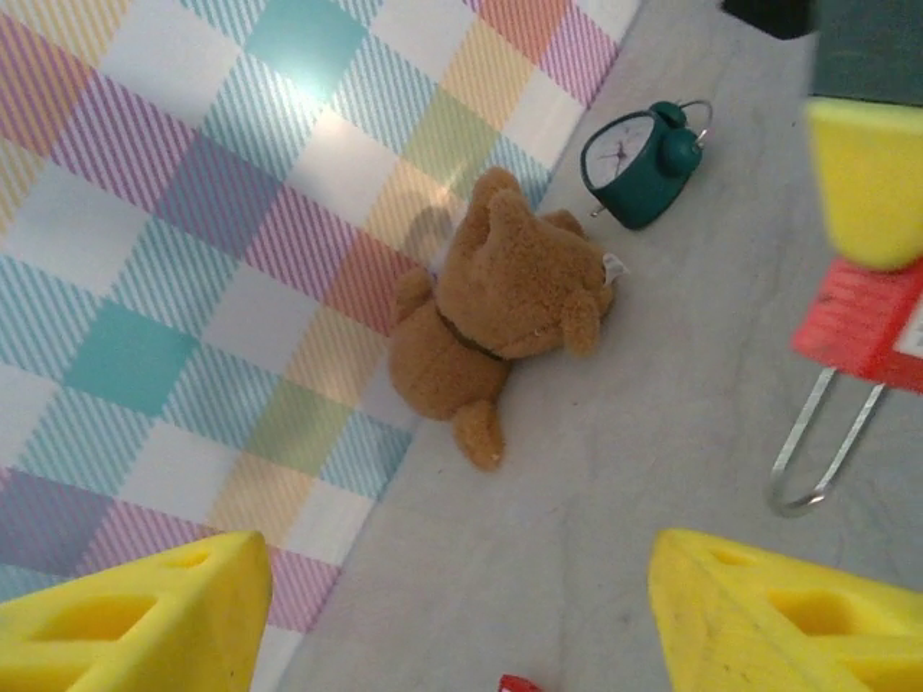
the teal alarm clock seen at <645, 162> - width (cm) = 9.2
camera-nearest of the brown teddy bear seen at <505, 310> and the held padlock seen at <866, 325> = held padlock
